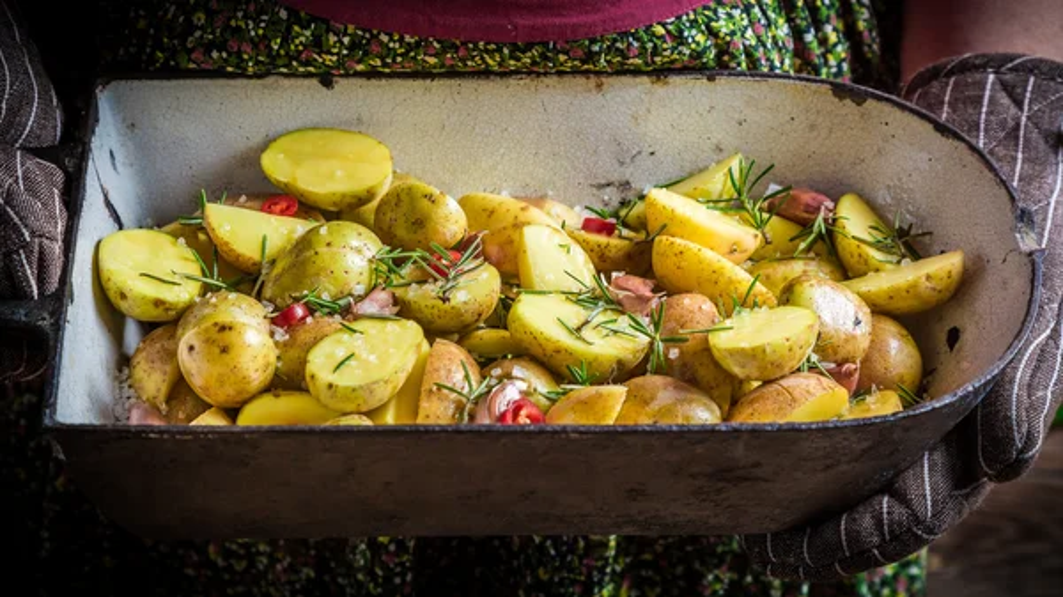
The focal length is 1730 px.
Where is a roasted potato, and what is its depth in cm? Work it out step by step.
Position in the image: (574, 337)
Edge pixels: (509, 314), (640, 358)
Size in the image = sqrt((640 - 509)^2 + (358 - 314)^2) = 138 px
Real size: about 5.4 cm
Depth = focal length * real size / size in the image = 1730 * 5.4 / 138 = 67.7 cm
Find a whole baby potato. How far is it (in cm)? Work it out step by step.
Position in the image: (325, 264)
Edge pixels: (263, 291), (380, 241)
Size in the image = sqrt((380 - 263)^2 + (291 - 241)^2) = 127 px
Real size: about 5.1 cm
Depth = focal length * real size / size in the image = 1730 * 5.1 / 127 = 69.5 cm
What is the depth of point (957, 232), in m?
0.740
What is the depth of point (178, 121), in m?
0.748
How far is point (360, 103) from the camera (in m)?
0.753
